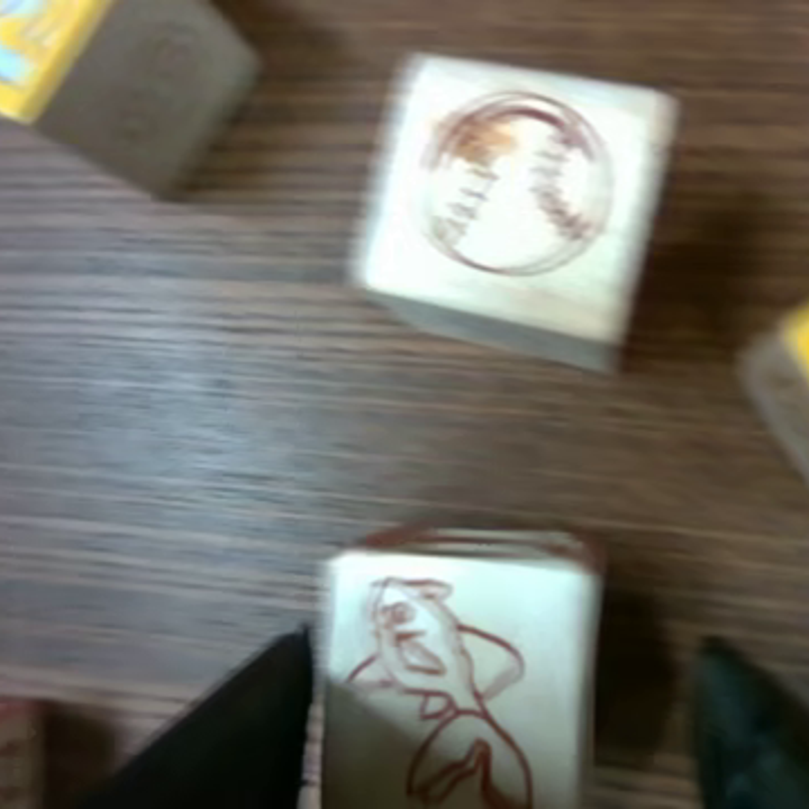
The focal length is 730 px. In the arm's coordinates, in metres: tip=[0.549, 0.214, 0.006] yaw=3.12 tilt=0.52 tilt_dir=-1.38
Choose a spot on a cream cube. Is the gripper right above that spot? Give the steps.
Cream cube: pixel (522, 169)
Going straight down, the gripper lands at: (501, 670)
Gap right in the picture ≈ 0.004 m
Gap up in the picture ≈ 0.060 m
Picture right, in the arm's axes = (cos(yaw), sin(yaw)) = (cos(3.12), sin(3.12)) = (-1.000, 0.022)
Picture up, in the arm's axes = (-sin(yaw), cos(yaw)) = (-0.022, -1.000)
Move = gap right * picture right + gap up * picture up = 0.004 * (-1.000, 0.022) + 0.060 * (-0.022, -1.000) = (-0.005, -0.060) m
Goal = tip + move = (0.549, 0.214) + (-0.005, -0.060) = (0.544, 0.154) m
Distance to move = sqrt((-0.005)^2 + (-0.060)^2) = 0.060 m
Lined up (within 0.02 m)? 0.060 >= 0.02, so no
